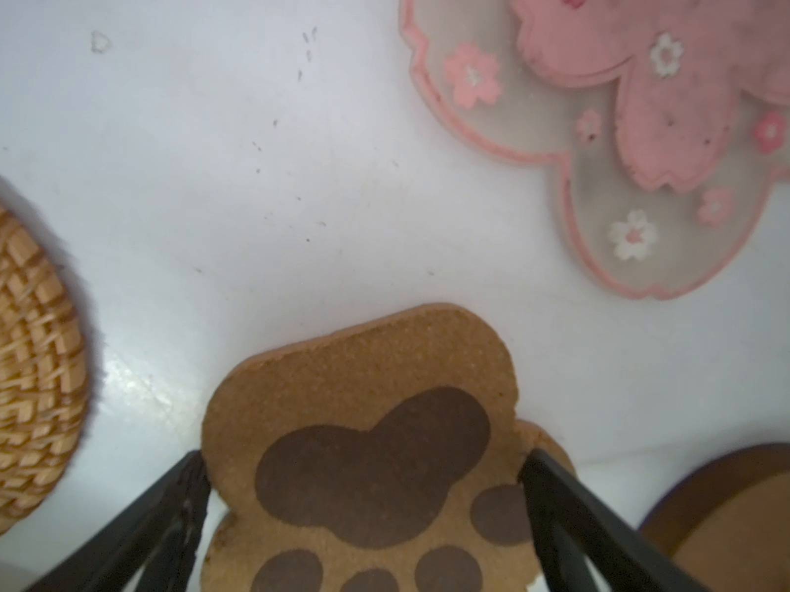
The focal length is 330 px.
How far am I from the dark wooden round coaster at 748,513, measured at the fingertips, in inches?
roughly 5.0 inches
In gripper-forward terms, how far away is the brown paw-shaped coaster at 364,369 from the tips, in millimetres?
roughly 8 millimetres
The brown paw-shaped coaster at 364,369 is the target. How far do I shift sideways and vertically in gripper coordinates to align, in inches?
right by 0.1 inches / up by 1.1 inches
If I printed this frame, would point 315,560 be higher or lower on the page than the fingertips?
lower
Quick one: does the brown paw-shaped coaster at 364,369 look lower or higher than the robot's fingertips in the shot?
higher
